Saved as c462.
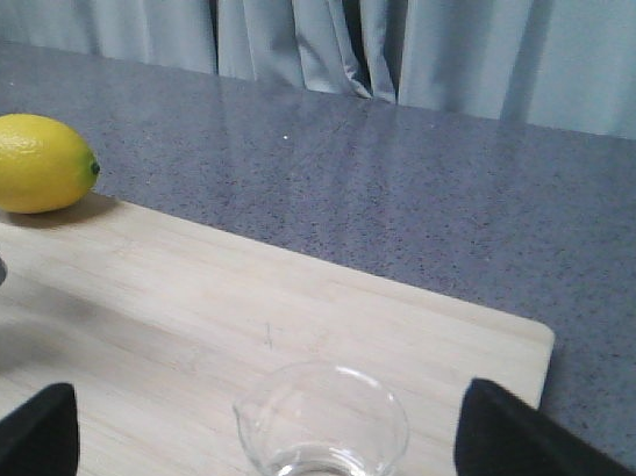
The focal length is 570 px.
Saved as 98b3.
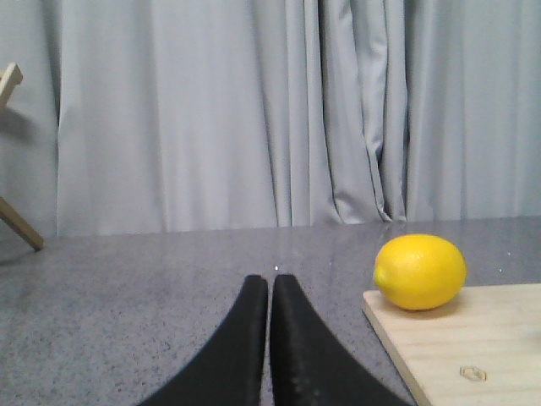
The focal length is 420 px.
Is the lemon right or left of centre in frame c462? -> Left
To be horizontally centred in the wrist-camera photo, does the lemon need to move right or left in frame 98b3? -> Left
